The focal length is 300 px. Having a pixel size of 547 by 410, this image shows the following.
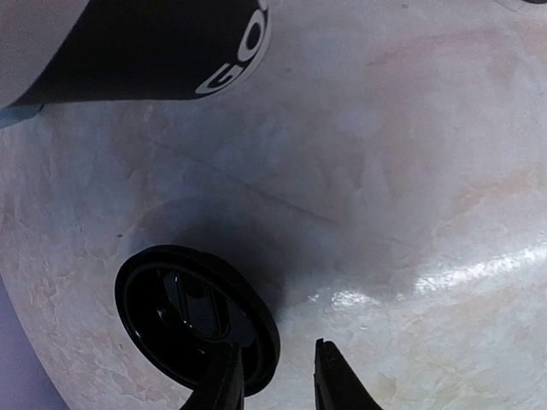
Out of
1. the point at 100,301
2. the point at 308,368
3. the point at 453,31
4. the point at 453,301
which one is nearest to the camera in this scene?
the point at 453,31

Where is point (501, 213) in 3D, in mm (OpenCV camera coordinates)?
(95, 3, 102)

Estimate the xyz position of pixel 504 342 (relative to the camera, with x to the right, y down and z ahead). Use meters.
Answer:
(0.115, 0.069, 0.109)

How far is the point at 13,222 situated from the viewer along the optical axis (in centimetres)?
20.9

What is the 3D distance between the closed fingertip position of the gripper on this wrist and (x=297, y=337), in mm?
50

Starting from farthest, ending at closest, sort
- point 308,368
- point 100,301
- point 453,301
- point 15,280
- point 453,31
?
point 15,280
point 100,301
point 308,368
point 453,301
point 453,31

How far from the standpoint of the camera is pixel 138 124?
0.144m

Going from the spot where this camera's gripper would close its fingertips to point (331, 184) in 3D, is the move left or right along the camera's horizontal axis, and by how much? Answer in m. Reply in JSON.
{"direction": "right", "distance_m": 0.022}

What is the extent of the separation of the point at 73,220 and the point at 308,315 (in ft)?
0.538

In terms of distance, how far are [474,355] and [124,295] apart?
17.8cm

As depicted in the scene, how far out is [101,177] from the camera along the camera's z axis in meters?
0.158

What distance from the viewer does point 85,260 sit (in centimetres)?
17.9

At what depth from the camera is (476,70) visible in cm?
9.4

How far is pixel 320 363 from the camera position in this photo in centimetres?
8.0

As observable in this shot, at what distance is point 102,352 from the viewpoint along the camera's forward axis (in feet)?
0.651

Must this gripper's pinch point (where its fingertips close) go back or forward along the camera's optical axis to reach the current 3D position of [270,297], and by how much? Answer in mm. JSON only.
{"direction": "forward", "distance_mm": 46}

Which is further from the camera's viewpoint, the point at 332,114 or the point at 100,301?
the point at 100,301

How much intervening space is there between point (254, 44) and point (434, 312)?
13.7 cm

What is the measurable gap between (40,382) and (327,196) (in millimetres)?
456

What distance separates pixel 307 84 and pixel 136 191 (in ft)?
0.341

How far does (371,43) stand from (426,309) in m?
0.116

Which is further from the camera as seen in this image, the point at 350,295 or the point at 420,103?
the point at 350,295

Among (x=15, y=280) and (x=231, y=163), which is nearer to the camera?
(x=231, y=163)

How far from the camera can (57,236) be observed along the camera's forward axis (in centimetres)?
18.5

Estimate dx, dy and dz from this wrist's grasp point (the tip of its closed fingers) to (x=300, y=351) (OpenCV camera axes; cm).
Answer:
(1.2, 2.4, 4.7)

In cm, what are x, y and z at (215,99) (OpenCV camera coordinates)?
(-2.6, -4.8, 12.9)

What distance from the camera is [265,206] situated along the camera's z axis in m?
0.132
